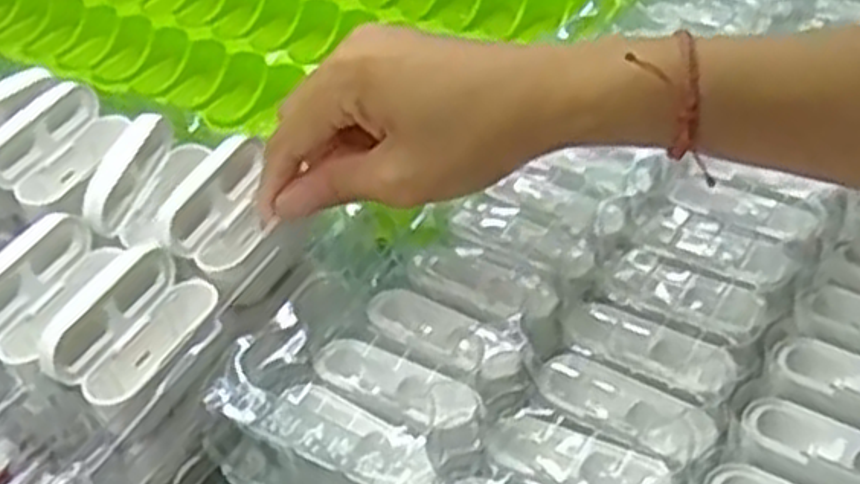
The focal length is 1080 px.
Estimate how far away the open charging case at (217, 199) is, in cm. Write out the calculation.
Opposite edges: (242, 136), (243, 258)
Real size ≈ 5.0 cm
Size in pixels = sqrt((243 - 242)^2 + (258 - 136)^2) = 122 px
Depth = focal length * real size / size in pixels = 1080 * 5.0 / 122 = 44.3 cm
